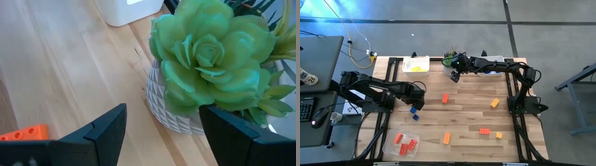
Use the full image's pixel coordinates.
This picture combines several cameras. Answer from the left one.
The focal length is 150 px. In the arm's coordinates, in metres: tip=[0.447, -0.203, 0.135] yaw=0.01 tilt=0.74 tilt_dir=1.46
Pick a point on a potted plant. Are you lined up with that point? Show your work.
Potted plant: at (208, 69)
Spot straight below the gripper: (147, 127)
Offset right in the image ≈ 0.030 m
Offset up in the image ≈ 0.028 m
Image right, in the arm's axes = (cos(yaw), sin(yaw)) = (cos(0.01), sin(0.01)) = (1.000, 0.010)
Image up, in the arm's axes = (-sin(yaw), cos(yaw)) = (-0.010, 1.000)
Move = offset right * image right + offset up * image up = 0.030 * (1.000, 0.010) + 0.028 * (-0.010, 1.000) = (0.030, 0.028) m
New position = tip + move = (0.447, -0.203) + (0.030, 0.028) = (0.477, -0.175) m
Distance to move = sqrt(0.030^2 + 0.028^2) = 0.041 m
Lined up (within 0.02 m)? 0.041 >= 0.02, so no
